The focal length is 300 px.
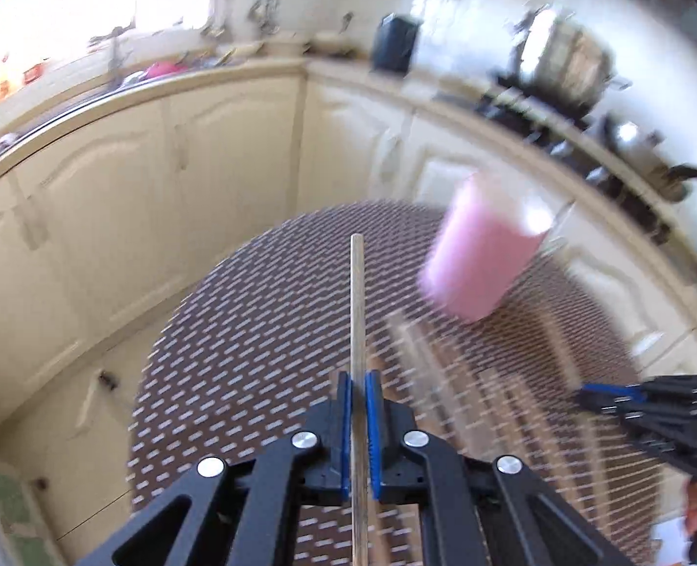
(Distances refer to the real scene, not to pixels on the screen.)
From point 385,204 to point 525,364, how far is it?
0.807 ft

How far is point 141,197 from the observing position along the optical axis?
2.077 ft

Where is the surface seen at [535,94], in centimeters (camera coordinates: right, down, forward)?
(44.5, -46.9, 51.8)

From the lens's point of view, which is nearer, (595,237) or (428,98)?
(595,237)

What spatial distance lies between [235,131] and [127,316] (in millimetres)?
676

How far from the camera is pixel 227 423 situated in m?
0.179

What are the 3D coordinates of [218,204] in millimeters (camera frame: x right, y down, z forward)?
(-405, -249, 859)

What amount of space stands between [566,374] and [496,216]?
0.604 ft

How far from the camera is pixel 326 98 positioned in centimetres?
75.9

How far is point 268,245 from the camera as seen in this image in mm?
291

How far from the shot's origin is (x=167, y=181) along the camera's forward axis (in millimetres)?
669

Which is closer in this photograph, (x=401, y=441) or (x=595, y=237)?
(x=401, y=441)

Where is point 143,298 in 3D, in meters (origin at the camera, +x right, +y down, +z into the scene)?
(-0.672, 0.037, 0.819)

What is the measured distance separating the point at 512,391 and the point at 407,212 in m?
0.243

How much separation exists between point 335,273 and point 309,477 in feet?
0.707

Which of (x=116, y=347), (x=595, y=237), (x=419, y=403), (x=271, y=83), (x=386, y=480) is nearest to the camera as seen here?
(x=386, y=480)

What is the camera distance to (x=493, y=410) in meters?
0.203

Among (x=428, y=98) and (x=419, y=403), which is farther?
(x=428, y=98)

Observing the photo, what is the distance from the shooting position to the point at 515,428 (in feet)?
0.632

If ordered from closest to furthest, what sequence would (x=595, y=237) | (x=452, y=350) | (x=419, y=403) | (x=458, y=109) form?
(x=419, y=403), (x=452, y=350), (x=595, y=237), (x=458, y=109)

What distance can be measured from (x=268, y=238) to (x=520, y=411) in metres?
0.287

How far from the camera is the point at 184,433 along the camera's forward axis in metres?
0.167

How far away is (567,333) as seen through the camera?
277 millimetres
